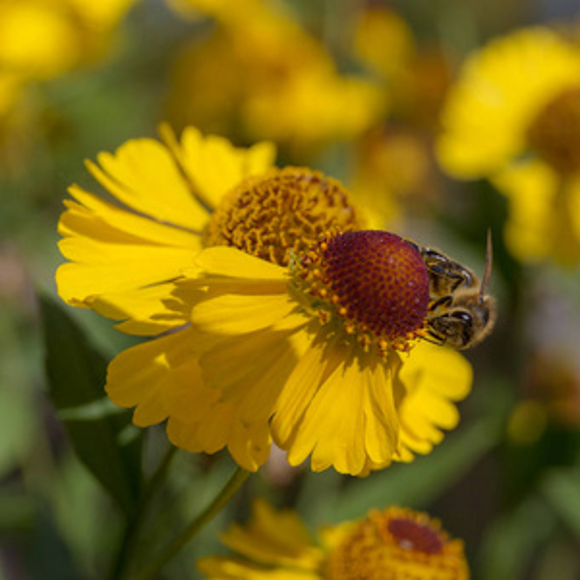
- Measure how far the green leaf at (89, 408) and the drooping petal at (116, 223) are from each other. Roughly is fine. Say it as you would aloud.
- two centimetres
- Can you tell how far the green leaf at (89, 408) is from the camera? Roughly is fine. Say it as you would aloud.
- fifteen centimetres
- Measure the spot at (399, 312) to the flower disc florets at (281, 213), straight line. Roughly is fine. Say it as you would aloud.
- two centimetres
- Distance of the drooping petal at (116, 223) from the lens? Roughly is fine. Say it as you would aloud.
- fifteen centimetres
- So how far away from us is the flower disc florets at (281, 213) in this picture? Roughly is fine. Say it as you would aloud.
- fifteen centimetres
- How far does the camera sit from the spot at (410, 316)? Roughly is fine. Say it as you would aloud.
- fourteen centimetres
